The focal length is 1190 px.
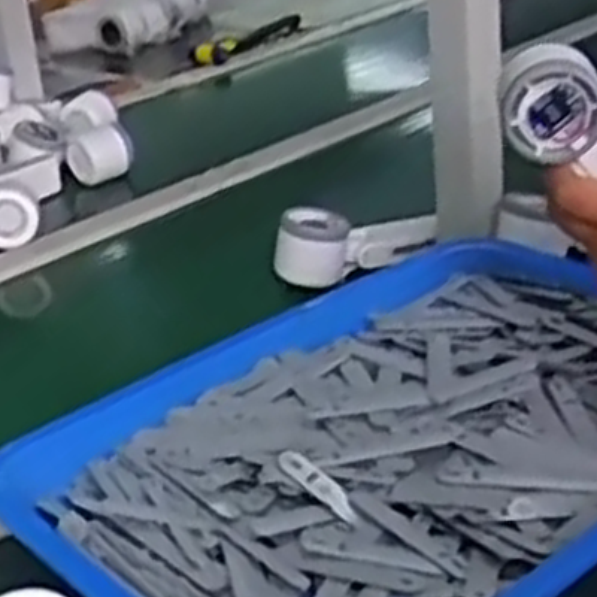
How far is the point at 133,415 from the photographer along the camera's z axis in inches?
30.76

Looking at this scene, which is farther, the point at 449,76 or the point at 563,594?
the point at 449,76

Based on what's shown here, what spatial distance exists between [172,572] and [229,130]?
1.182 meters

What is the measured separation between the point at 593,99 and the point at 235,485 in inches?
11.92

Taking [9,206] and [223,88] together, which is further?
[223,88]

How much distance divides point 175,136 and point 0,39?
0.356 m

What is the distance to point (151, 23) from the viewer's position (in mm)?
1871

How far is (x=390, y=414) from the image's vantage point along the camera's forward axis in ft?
2.462

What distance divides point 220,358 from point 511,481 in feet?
0.767

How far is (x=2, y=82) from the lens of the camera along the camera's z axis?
1.409 meters

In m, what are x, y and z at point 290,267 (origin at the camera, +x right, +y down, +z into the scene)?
(-0.007, -0.026, 1.003)

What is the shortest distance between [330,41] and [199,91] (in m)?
0.233

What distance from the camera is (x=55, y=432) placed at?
29.42 inches

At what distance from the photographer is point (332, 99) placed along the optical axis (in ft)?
6.198

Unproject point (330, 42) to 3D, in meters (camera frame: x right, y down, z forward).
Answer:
(0.047, -0.384, 1.809)

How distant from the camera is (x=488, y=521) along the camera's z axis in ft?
2.181

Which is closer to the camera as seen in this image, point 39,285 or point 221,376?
point 221,376

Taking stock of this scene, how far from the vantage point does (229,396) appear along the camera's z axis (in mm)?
788

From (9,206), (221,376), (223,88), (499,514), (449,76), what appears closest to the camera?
(499,514)

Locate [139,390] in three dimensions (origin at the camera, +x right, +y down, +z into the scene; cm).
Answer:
(-10.7, 6.2, 79.8)

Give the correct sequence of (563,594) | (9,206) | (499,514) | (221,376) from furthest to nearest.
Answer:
(9,206) → (221,376) → (499,514) → (563,594)

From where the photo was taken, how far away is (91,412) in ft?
2.533

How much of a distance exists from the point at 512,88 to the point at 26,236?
1.886ft
